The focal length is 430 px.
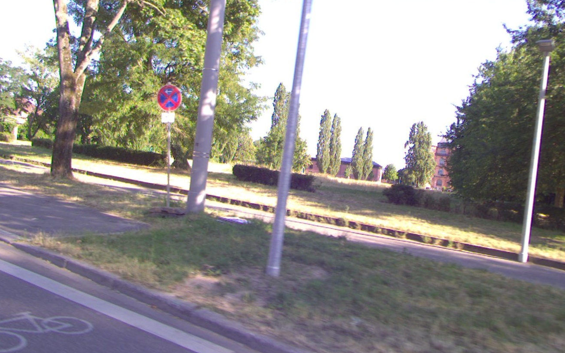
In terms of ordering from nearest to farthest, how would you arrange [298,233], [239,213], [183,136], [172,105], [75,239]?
[75,239]
[298,233]
[172,105]
[239,213]
[183,136]

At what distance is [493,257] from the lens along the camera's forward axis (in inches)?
364

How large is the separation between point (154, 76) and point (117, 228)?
17793 mm

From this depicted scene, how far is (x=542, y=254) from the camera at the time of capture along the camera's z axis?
9102 millimetres

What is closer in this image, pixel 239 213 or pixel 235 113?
pixel 239 213

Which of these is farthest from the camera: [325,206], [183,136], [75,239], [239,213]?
[183,136]

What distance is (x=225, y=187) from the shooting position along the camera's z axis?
18584 millimetres

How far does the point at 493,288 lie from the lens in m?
5.92

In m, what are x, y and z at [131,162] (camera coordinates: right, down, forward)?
(-10.17, -0.92, 30.00)

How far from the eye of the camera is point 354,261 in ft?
22.9

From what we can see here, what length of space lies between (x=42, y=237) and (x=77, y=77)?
987 centimetres

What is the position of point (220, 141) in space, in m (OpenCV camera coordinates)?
(-4.16, -2.29, 29.32)

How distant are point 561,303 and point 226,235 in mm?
5562

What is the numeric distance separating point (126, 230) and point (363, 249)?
15.4 ft

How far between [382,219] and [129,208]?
700cm

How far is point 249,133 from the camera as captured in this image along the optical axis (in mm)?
28513

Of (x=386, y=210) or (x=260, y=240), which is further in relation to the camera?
(x=386, y=210)

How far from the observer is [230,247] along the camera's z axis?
700 cm

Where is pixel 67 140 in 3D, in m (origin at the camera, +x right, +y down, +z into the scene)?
(-7.24, -1.17, 15.10)

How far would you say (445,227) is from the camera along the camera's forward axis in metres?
12.1

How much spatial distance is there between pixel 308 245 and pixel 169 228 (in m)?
2.81

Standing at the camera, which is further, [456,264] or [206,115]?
[206,115]

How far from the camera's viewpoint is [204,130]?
10.4m
